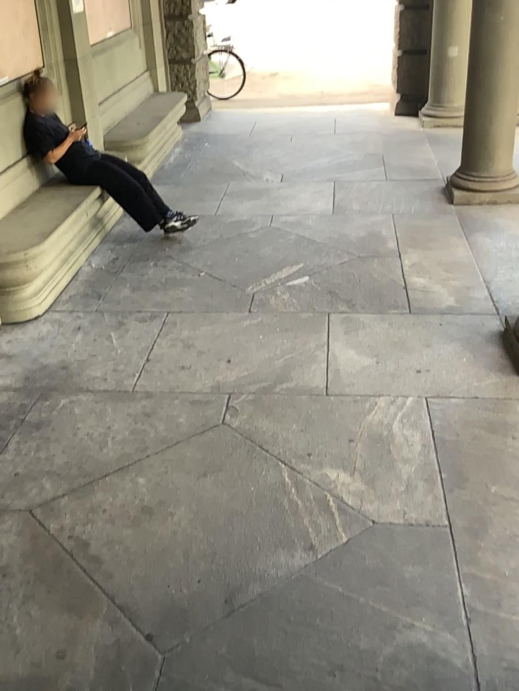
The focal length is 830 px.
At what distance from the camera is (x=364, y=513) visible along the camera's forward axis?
3.33 meters

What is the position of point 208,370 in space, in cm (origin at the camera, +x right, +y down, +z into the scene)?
(-27, 13, 445)

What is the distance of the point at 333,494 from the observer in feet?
11.3

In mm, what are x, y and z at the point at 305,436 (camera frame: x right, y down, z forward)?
(214, 420, 3849)

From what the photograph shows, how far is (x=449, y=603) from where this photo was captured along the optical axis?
2.88 meters

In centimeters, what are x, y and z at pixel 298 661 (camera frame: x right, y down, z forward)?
(12, 100, 267)

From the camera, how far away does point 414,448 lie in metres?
3.74

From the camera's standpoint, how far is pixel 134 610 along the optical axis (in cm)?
288

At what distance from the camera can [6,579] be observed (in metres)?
3.04

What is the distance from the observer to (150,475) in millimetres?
3601

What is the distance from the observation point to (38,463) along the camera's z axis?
371 cm

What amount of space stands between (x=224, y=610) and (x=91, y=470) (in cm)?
104

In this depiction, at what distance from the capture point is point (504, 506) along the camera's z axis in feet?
10.9
